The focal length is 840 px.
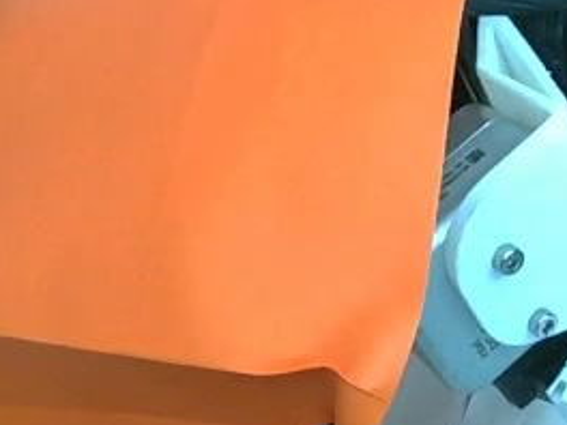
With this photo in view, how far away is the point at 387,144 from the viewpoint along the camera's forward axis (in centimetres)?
13.2

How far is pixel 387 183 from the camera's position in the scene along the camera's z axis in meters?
0.129

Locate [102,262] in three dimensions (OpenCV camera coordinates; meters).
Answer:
(-0.032, 0.009, 0.155)

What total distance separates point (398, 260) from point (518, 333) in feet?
0.143

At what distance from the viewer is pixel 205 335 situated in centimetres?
13.2

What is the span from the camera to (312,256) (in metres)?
0.129

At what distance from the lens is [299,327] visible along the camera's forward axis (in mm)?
123

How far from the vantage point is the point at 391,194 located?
0.127 meters

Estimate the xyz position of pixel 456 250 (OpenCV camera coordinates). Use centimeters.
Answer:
(3.0, 0.6, 14.1)

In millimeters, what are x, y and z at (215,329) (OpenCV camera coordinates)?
(-10, 18, 131)

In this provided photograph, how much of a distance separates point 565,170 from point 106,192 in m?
0.085

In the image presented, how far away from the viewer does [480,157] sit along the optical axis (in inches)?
5.84

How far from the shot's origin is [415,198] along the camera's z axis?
0.125 meters

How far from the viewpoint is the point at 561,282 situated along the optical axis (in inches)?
5.98
